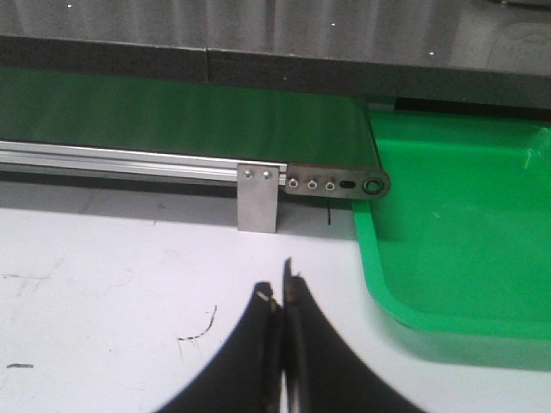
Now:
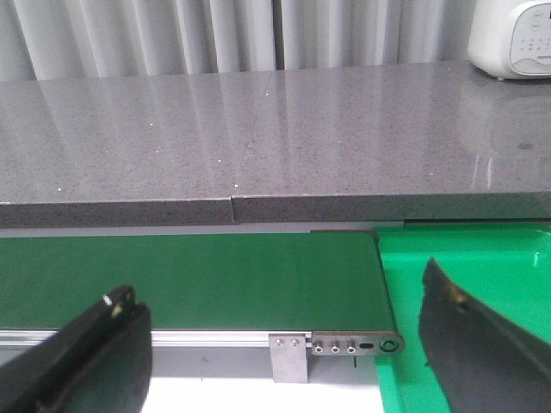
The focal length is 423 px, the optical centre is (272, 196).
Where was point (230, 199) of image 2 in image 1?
[205, 51]
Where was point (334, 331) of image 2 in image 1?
[313, 164]
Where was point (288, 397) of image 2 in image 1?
[252, 244]
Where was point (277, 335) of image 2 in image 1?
[247, 165]
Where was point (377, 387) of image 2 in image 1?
[355, 242]
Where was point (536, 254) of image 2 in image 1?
[529, 150]
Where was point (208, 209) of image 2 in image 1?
[179, 61]
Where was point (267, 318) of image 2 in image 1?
[237, 150]
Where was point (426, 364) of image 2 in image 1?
[407, 227]
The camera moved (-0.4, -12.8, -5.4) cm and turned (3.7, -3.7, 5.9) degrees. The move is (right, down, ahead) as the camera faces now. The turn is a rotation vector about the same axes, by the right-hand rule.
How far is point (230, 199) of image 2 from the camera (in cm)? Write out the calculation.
In image 1: (205, 51)
Lens distortion: small
Without the rotation = (205, 51) rotated by (-3.7, 3.7, -5.9) degrees = (221, 88)
Disparity in y = 88 - 199 = -111 px
Pixels from centre = 88 - 196 = -108 px
Depth = (focal length * move down - pixels from centre * move ahead) / disparity = (423 * (-12.8) - (-108) * (-5.4)) / (-111) = (-5414.4 - 583.2) / (-111) = -5997.6 / (-111) = 54.0 cm
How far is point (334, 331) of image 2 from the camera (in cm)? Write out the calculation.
In image 1: (313, 164)
Lens distortion: small
Without the rotation = (313, 164) rotated by (-3.7, 3.7, -5.9) degrees = (338, 186)
Disparity in y = 186 - 331 = -145 px
Pixels from centre = 186 - 196 = -10 px
Depth = (focal length * move down - pixels from centre * move ahead) / disparity = (423 * (-12.8) - (-10) * (-5.4)) / (-145) = (-5414.4 - 54) / (-145) = -5468.4 / (-145) = 37.7 cm
